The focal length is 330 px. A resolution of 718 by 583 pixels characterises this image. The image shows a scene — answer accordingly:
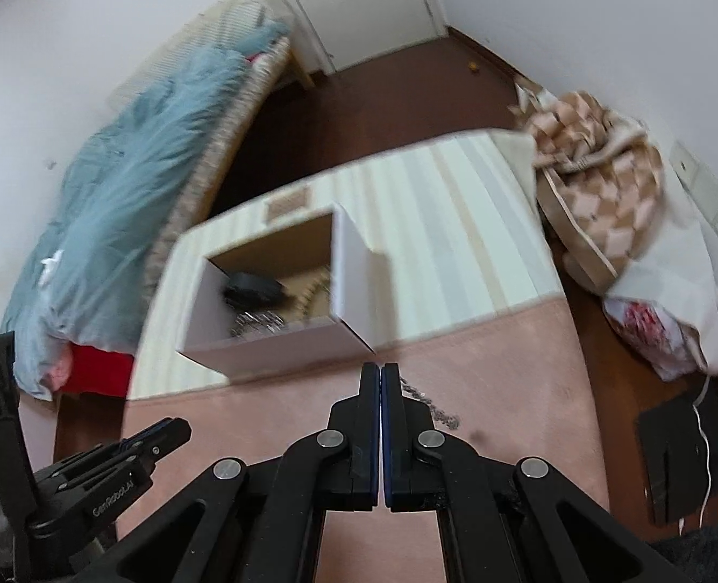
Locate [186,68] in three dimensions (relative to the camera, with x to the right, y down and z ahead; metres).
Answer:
(-0.969, -1.211, 1.335)

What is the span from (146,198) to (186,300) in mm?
300

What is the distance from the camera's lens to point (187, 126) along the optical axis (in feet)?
2.429

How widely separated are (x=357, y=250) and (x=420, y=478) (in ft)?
0.834

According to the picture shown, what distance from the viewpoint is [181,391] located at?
1.186 ft

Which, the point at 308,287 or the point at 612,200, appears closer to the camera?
the point at 308,287

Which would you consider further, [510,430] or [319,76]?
[319,76]

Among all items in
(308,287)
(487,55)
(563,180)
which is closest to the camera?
(308,287)

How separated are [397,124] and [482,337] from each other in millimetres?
1302

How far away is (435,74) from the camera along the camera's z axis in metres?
1.462

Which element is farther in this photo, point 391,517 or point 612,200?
point 612,200

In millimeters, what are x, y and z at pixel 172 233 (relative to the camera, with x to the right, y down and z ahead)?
(-416, -126, 647)

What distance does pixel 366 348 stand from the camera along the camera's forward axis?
28.2 cm

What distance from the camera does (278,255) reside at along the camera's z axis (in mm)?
353

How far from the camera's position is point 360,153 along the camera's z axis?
1278 millimetres

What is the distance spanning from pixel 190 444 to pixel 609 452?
28.08 inches

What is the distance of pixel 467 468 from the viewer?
0.066 meters

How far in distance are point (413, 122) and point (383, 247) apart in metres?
1.154

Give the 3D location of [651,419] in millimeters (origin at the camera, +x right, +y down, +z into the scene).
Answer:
(579, 263, 433)

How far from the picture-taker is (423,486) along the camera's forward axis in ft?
0.219

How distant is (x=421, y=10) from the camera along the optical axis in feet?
5.312

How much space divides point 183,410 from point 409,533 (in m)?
0.292

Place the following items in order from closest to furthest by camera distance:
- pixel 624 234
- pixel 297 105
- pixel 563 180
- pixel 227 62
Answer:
pixel 624 234
pixel 563 180
pixel 227 62
pixel 297 105
